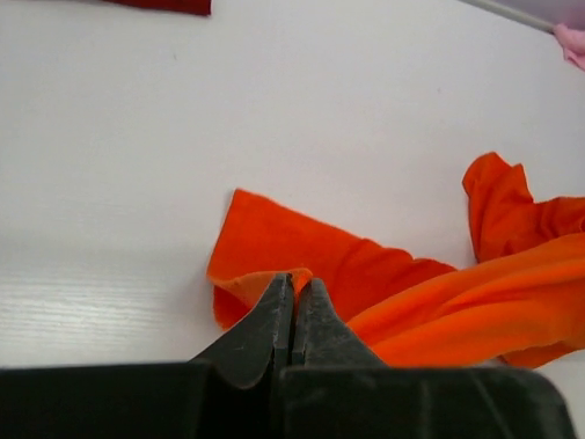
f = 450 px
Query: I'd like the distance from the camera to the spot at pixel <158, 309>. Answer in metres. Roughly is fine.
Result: 0.42
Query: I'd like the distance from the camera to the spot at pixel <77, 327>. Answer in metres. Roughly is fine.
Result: 0.40
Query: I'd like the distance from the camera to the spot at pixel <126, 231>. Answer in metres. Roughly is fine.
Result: 0.44
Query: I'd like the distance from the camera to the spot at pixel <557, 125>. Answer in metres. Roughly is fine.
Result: 0.71
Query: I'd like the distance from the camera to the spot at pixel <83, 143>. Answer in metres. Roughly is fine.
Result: 0.45
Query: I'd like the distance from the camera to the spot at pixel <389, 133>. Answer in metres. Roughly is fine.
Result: 0.59
